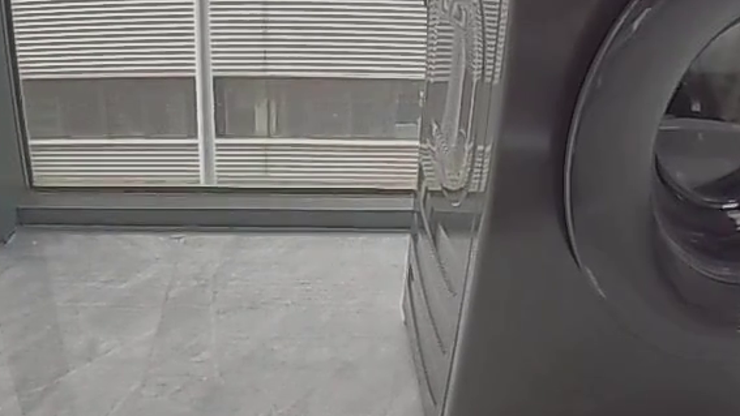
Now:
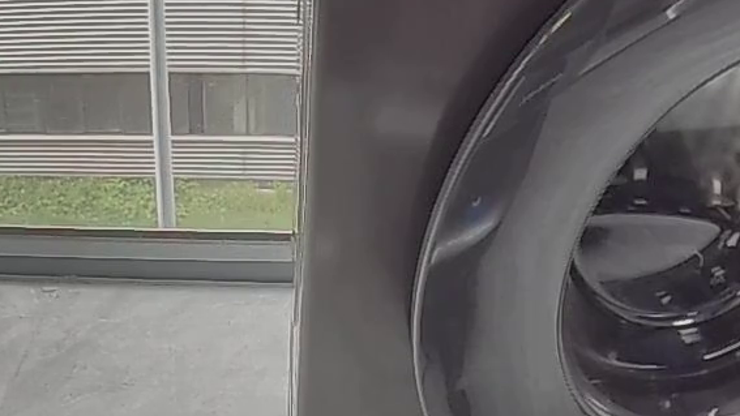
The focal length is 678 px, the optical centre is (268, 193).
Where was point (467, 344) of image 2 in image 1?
[597, 181]
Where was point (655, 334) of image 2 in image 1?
[700, 212]
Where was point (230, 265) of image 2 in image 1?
[338, 214]
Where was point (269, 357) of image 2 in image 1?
[379, 282]
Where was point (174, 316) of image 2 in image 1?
[289, 254]
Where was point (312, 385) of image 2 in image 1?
[490, 224]
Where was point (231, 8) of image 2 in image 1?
out of view
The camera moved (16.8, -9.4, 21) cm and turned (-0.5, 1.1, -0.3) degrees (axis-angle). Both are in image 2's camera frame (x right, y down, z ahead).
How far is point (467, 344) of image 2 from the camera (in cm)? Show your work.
Match in image 1: (597, 181)
Lens distortion: too large to triangulate
Depth ≈ 34.9 cm
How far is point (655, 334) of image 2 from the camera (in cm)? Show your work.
Match in image 1: (700, 212)
Lens distortion: too large to triangulate
Depth ≈ 48.8 cm
